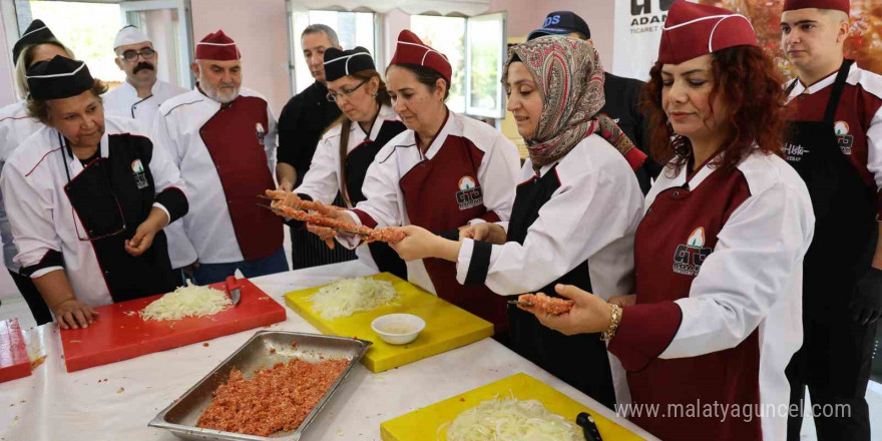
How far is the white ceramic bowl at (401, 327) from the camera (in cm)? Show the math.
Opposite edges: (370, 328), (426, 324)
Actual span parallel to the image plane ~ 19.4 cm
Span in pixels = sqrt((426 - 370)**2 + (328 - 324)**2) = 56 px
Focal length ~ 580 px
Distance = focal length * actual span / span in pixels = 580 * 19.4 / 56 = 200.9 cm
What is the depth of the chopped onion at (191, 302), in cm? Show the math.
Opposite edges: (139, 312), (231, 299)
Actual span parallel to the image plane ~ 36.0 cm
Span in pixels = sqrt((231 - 139)**2 + (312 - 299)**2) = 93 px
Distance = focal length * actual span / span in pixels = 580 * 36.0 / 93 = 224.5 cm
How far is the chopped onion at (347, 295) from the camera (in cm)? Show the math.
Opposite edges: (310, 309), (393, 285)
Actual span parallel to the image plane ~ 34.5 cm
Span in pixels = sqrt((393 - 310)**2 + (309 - 285)**2) = 86 px
Distance = focal length * actual span / span in pixels = 580 * 34.5 / 86 = 232.7 cm
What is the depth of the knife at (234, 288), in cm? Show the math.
Opposite edges: (228, 276), (239, 303)
Actual span parallel to the image plane ~ 12.0 cm
Span in pixels = sqrt((239 - 228)**2 + (303 - 276)**2) = 29 px
Distance = focal length * actual span / span in pixels = 580 * 12.0 / 29 = 240.0 cm
